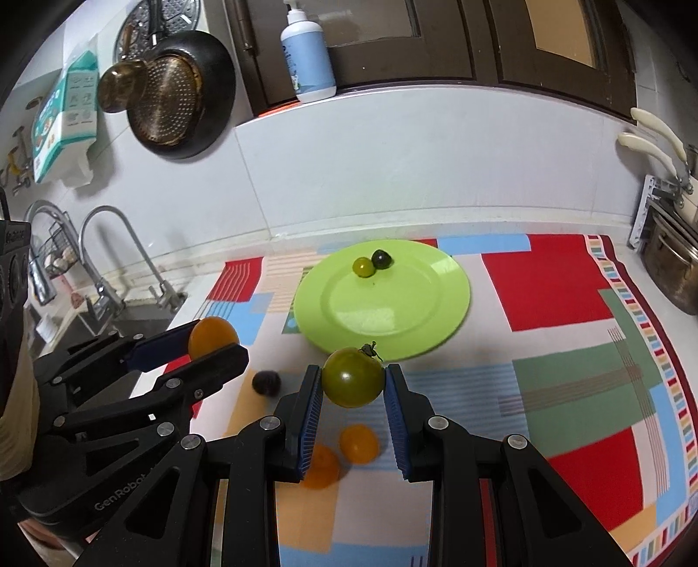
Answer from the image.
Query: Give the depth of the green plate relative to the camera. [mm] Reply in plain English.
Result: The depth of the green plate is 316mm.
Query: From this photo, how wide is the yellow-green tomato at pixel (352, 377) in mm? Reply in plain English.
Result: Width-wise, the yellow-green tomato at pixel (352, 377) comes in at 27mm.
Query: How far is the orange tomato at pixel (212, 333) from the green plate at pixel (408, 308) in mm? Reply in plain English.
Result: The distance of the orange tomato at pixel (212, 333) from the green plate at pixel (408, 308) is about 231mm.
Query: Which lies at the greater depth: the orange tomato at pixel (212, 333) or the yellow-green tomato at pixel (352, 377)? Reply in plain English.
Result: For the orange tomato at pixel (212, 333) versus the yellow-green tomato at pixel (352, 377), the deeper object is the orange tomato.
